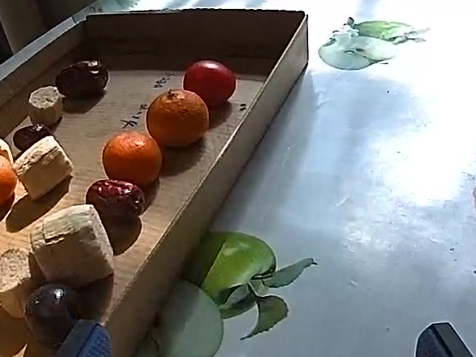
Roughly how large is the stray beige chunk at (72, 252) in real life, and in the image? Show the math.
Actual size ≈ 3.2 cm
Endpoints: (59, 211), (82, 284)
Size in the image = sqrt((82 - 59)^2 + (284 - 211)^2) = 77 px
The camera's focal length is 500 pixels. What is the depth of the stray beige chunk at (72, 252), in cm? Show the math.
Distance from the camera = focal length * actual size / size in the image = 500 * 3.2 / 77 = 20.8 cm
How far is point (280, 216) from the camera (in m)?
0.236
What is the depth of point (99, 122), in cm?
31.7
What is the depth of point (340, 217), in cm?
22.9
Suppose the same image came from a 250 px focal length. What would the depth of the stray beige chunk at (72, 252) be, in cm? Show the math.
Distance from the camera = focal length * actual size / size in the image = 250 * 3.2 / 77 = 10.4 cm
